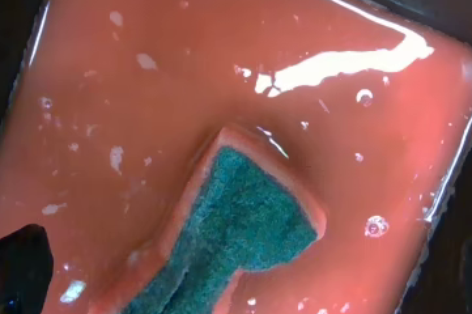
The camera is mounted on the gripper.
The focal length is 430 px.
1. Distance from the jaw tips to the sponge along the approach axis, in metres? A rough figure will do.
0.04
